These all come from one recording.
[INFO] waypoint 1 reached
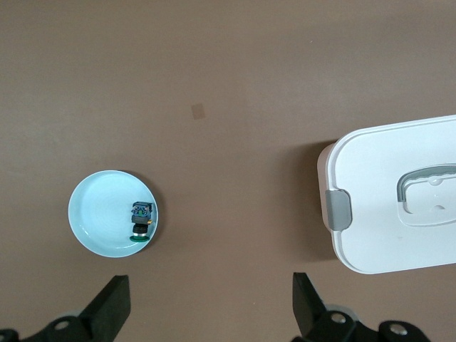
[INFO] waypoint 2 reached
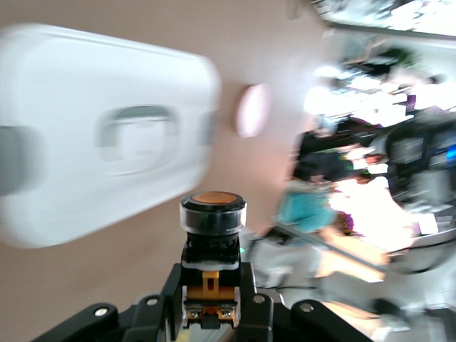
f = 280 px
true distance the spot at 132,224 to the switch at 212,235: 0.568m
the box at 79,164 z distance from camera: 0.312m
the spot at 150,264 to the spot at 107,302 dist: 0.140m
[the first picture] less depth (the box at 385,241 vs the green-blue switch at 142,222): The box
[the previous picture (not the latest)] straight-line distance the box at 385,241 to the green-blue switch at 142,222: 0.439m
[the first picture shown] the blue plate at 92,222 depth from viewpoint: 0.580m
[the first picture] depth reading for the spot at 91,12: 0.534m
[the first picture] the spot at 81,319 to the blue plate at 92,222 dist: 0.525m
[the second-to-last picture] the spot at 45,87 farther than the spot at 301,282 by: 0.416m
